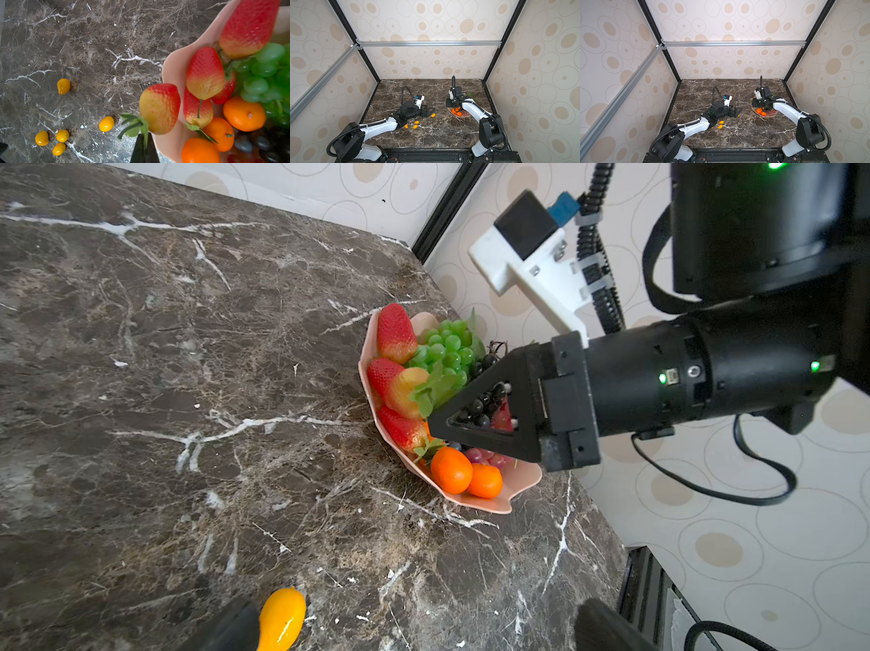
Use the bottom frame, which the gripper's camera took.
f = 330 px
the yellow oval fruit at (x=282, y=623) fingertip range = 0.150 m
